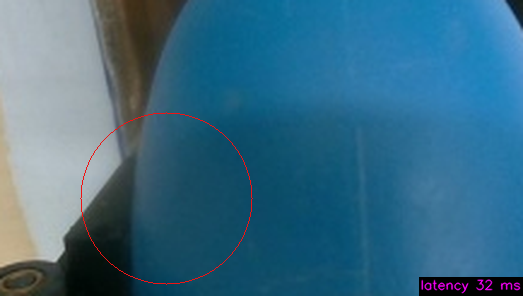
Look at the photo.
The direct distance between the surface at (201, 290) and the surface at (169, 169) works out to 1.7 centimeters.
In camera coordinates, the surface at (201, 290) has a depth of 6.7 centimeters.
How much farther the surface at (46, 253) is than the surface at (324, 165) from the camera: 25.5 centimeters.
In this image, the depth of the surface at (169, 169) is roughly 7.3 centimeters.
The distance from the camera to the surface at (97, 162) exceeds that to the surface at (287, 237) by 23.7 centimeters.
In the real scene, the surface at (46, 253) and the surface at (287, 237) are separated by 29.5 centimeters, point to point.
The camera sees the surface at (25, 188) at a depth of 31.3 centimeters.
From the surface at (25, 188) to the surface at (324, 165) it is 28.9 centimeters.
